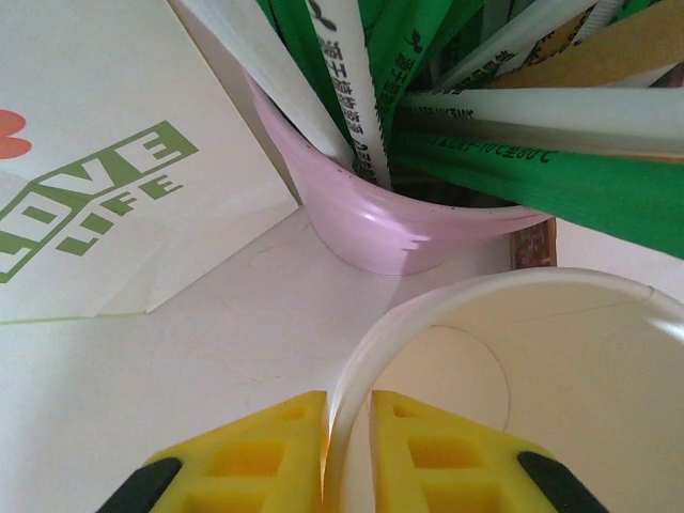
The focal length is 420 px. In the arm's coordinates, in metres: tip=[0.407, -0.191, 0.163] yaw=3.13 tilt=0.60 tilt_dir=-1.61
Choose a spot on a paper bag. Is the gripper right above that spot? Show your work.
Paper bag: pixel (97, 160)
Spot straight below the gripper: (349, 412)
Gap right in the image ≈ -0.066 m
Gap up in the image ≈ 0.062 m
Image right, in the arm's axes = (cos(yaw), sin(yaw)) = (cos(3.13), sin(3.13)) = (-1.000, 0.012)
Image up, in the arm's axes = (-sin(yaw), cos(yaw)) = (-0.012, -1.000)
Move = gap right * image right + gap up * image up = -0.066 * (-1.000, 0.012) + 0.062 * (-0.012, -1.000) = (0.065, -0.063) m
Target = tip + move = (0.407, -0.191) + (0.065, -0.063) = (0.472, -0.254) m
Length of the move = sqrt(0.065^2 + (-0.063)^2) = 0.091 m
Lined up (within 0.02 m)? 0.091 >= 0.02, so no
